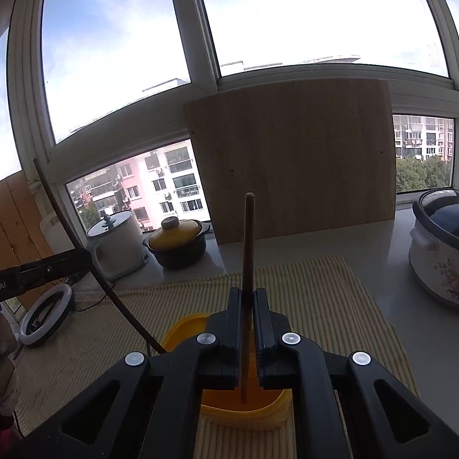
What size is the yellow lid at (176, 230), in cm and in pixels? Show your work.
True span ≈ 14.3 cm
Endpoints: (148, 238), (198, 224)
Span in the image = sqrt((198 - 148)^2 + (238 - 224)^2) = 52 px
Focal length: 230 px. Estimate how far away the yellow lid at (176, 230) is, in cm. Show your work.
Depth = focal length * true span / span in the image = 230 * 14.3 / 52 = 63.2 cm
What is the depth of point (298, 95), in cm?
49.5
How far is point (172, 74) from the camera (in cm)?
53.1
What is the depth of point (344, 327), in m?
0.336
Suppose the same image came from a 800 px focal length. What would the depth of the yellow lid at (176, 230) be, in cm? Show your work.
Depth = focal length * true span / span in the image = 800 * 14.3 / 52 = 220.0 cm
